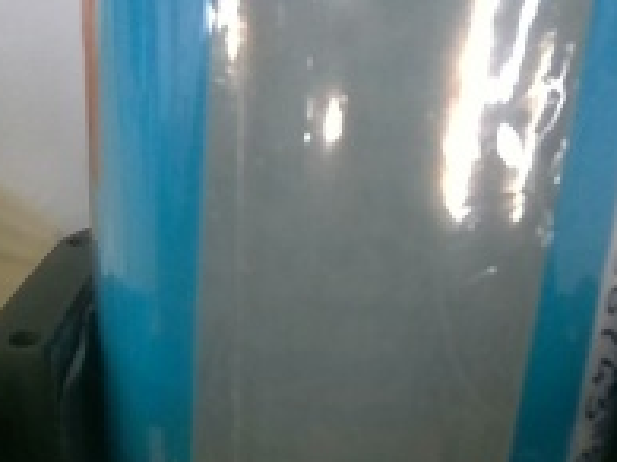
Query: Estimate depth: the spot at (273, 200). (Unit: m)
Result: 0.055 m
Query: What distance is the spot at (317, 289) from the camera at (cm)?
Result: 5.7 cm
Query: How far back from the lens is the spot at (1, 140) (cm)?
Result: 25.8 cm
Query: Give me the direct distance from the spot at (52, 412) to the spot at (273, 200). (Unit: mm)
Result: 32 mm
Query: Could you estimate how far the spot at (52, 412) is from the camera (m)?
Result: 0.066 m
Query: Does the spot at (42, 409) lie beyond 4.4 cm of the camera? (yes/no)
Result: Yes
